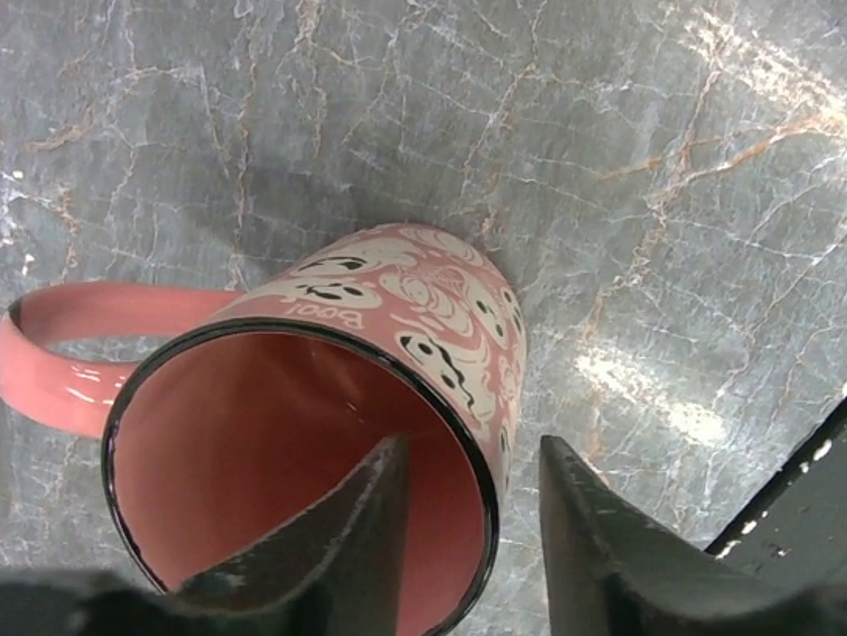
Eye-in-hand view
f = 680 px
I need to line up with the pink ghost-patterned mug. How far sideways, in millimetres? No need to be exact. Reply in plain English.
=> 19 mm left or so.
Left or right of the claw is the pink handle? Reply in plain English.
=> I'm going with left.
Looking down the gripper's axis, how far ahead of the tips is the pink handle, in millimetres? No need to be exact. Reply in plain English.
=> Roughly 9 mm ahead of the tips.
